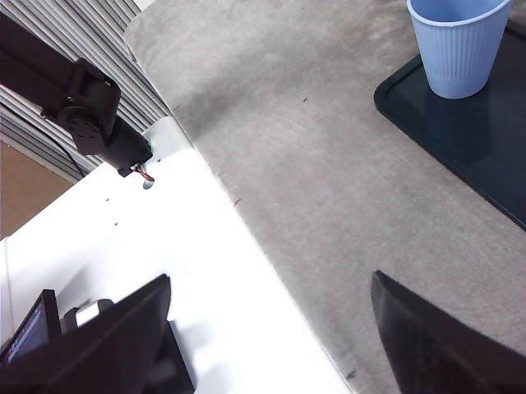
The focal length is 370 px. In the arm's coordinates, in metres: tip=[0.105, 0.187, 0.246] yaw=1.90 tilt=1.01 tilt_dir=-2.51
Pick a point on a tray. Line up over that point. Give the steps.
Tray: at (473, 135)
Where the gripper would land: (389, 375)
Gap right in the picture ≈ 0.114 m
Gap up in the picture ≈ 0.203 m
Picture right, in the arm's axes = (cos(yaw), sin(yaw)) = (cos(1.90), sin(1.90)) = (-0.323, 0.946)
Picture up, in the arm's axes = (-sin(yaw), cos(yaw)) = (-0.946, -0.323)
Move = gap right × picture right + gap up × picture up = 0.114 × (-0.323, 0.946) + 0.203 × (-0.946, -0.323) = (-0.229, 0.042) m
New position = tip + move = (0.105, 0.187) + (-0.229, 0.042) = (-0.124, 0.229) m
Length of the move = √((-0.229)² + 0.042²) = 0.233 m
Lined up before moving (within 0.02 m)? 0.233 ≥ 0.02, so no
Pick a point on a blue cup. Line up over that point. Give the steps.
Blue cup: at (459, 32)
Where the gripper would land: (389, 375)
Gap right in the picture ≈ 0.111 m
Gap up in the picture ≈ 0.231 m
Picture right, in the arm's axes = (cos(yaw), sin(yaw)) = (cos(1.90), sin(1.90)) = (-0.323, 0.946)
Picture up, in the arm's axes = (-sin(yaw), cos(yaw)) = (-0.946, -0.323)
Move = gap right × picture right + gap up × picture up = 0.111 × (-0.323, 0.946) + 0.231 × (-0.946, -0.323) = (-0.254, 0.030) m
New position = tip + move = (0.105, 0.187) + (-0.254, 0.030) = (-0.149, 0.217) m
Length of the move = √((-0.254)² + 0.030²) = 0.256 m
Lined up before moving (within 0.02 m)? 0.256 ≥ 0.02, so no
